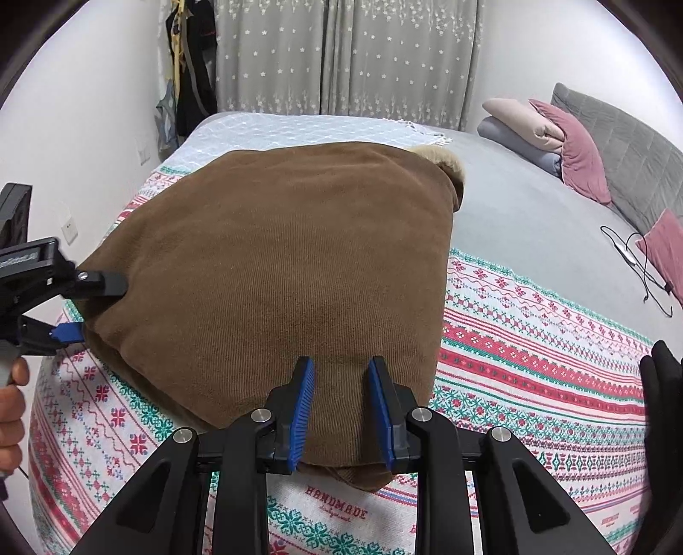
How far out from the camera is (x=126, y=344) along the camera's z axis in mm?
121

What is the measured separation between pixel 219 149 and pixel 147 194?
0.270 meters

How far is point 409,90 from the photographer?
5.543 feet

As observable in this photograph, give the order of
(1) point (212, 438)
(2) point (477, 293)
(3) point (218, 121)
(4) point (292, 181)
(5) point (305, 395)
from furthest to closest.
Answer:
(3) point (218, 121)
(2) point (477, 293)
(4) point (292, 181)
(5) point (305, 395)
(1) point (212, 438)

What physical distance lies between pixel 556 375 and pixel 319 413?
0.761 feet

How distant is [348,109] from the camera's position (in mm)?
1706

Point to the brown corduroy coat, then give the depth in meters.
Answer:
(273, 265), 0.139 meters

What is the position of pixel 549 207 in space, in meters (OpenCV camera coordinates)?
(0.585, -0.240, 0.521)

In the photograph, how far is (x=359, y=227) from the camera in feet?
0.518

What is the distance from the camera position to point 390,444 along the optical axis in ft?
0.207

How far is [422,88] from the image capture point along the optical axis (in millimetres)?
1685

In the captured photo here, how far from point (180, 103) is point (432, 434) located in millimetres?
2079

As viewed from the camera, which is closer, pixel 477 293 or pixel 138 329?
pixel 138 329

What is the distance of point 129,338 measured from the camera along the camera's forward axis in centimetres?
12.2

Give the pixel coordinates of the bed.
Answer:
(525, 213)

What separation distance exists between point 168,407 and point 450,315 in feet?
0.773

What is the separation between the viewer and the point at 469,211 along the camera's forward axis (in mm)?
390

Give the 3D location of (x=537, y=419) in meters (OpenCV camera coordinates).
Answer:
(0.163, 0.105, 0.148)

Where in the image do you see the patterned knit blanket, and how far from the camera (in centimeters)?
[534, 342], 20.3 centimeters

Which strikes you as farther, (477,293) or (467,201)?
(467,201)
